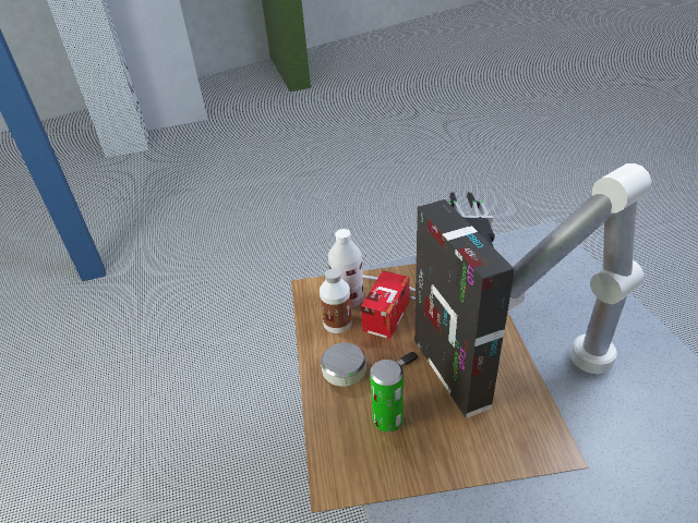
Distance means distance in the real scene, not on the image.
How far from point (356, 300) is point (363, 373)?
19.6 cm

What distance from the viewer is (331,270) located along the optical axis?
108.5 centimetres

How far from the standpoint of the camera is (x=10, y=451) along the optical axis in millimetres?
1698

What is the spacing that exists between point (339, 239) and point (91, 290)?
1571 millimetres

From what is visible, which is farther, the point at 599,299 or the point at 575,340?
the point at 575,340

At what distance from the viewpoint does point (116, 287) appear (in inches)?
89.74

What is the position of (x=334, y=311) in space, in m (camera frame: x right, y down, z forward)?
(-0.029, 0.098, 1.100)

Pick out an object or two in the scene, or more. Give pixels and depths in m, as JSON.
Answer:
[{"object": "can", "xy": [387, 394], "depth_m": 0.883}, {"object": "box", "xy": [460, 305], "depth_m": 0.854}, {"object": "bottle", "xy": [348, 265], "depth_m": 1.120}]

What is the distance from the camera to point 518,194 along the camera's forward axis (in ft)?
8.642

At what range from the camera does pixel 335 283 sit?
1.077 metres

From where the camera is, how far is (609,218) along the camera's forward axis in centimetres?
86.1

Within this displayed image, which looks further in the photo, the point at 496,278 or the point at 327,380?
the point at 327,380

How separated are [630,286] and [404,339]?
1.393ft

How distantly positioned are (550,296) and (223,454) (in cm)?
105.0

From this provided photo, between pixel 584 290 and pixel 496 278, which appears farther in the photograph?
pixel 584 290

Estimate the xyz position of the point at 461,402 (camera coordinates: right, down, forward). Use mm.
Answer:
(195, 244, 960)

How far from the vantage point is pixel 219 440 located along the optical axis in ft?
5.524

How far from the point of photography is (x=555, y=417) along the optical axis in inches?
37.54
